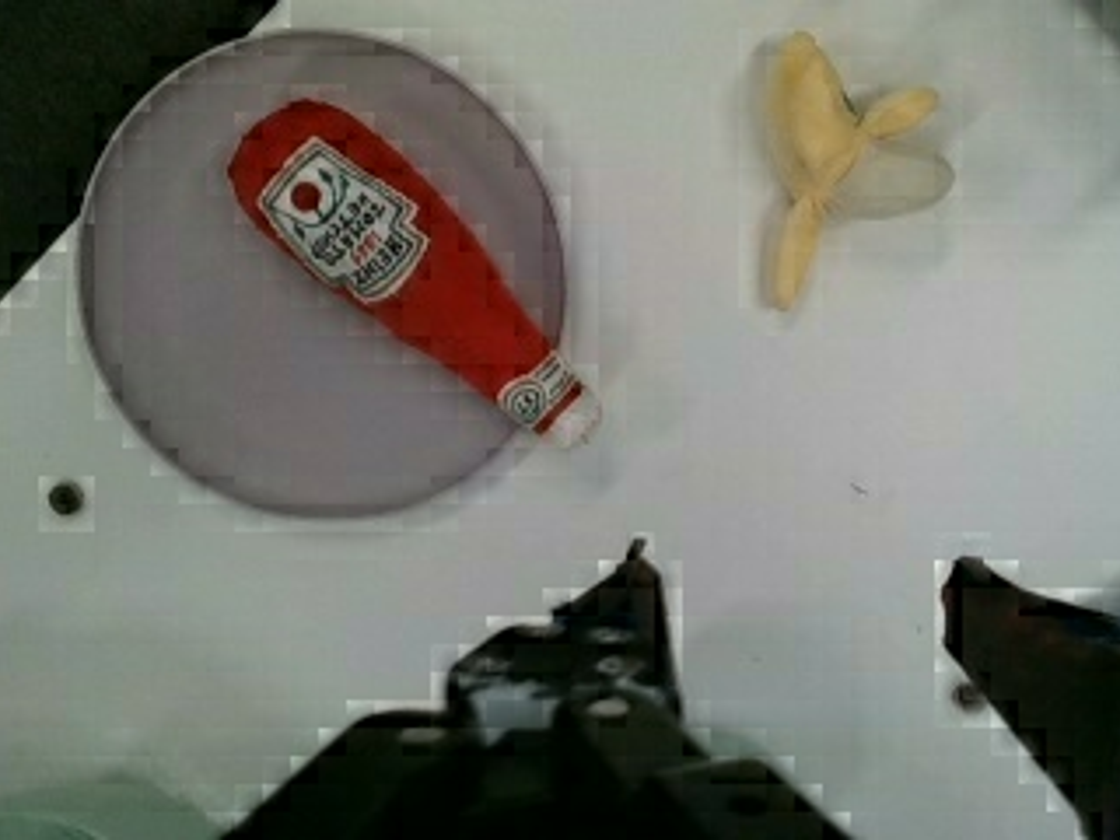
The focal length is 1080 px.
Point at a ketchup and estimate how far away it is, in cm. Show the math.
Position in the image: (334, 197)
Opposite edges: (256, 128), (595, 421)
Size in pixels = sqrt((595 - 256)**2 + (421 - 128)**2) = 448 px
Physical size ~ 21.2 cm
Depth = focal length * physical size / size in pixels = 1080 * 21.2 / 448 = 51.1 cm
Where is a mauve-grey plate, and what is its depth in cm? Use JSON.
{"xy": [271, 393], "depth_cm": 54.1}
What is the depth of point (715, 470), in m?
0.567
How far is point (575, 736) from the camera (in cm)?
10.4
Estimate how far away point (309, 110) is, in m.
0.510
